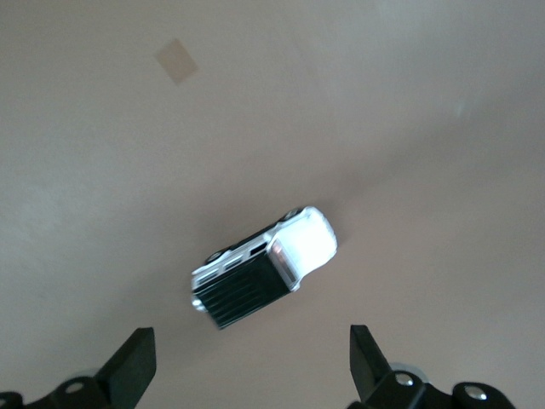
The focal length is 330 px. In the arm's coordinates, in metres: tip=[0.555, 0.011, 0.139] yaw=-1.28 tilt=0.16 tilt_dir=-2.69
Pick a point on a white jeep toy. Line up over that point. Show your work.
White jeep toy: pixel (262, 266)
Going straight down, the gripper lands at: (258, 253)
Error right in the image ~ 0.002 m
Error up in the image ~ -0.010 m
Image right, in the arm's axes = (cos(yaw), sin(yaw)) = (cos(-1.28), sin(-1.28)) = (0.287, -0.958)
Image up, in the arm's axes = (-sin(yaw), cos(yaw)) = (0.958, 0.287)
Move = error right * image right + error up * image up = 0.002 * (0.287, -0.958) + (-0.010) * (0.958, 0.287) = (-0.009, -0.005) m
New position = tip + move = (0.555, 0.011) + (-0.009, -0.005) = (0.546, 0.006) m
Length of the move = sqrt((-0.009)**2 + (-0.005)**2) = 0.010 m
Lined up to begin with (within 0.02 m)? 0.010 < 0.02, so yes
